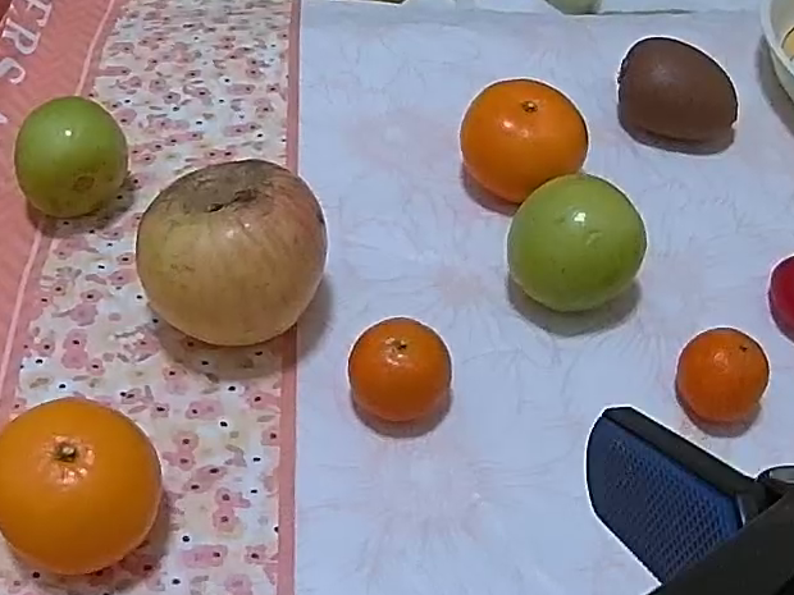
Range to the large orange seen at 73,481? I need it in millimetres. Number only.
285
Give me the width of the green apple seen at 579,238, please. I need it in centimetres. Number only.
5.6
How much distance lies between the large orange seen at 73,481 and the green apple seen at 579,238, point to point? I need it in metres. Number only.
0.206
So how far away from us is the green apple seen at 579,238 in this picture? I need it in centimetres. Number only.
35.5
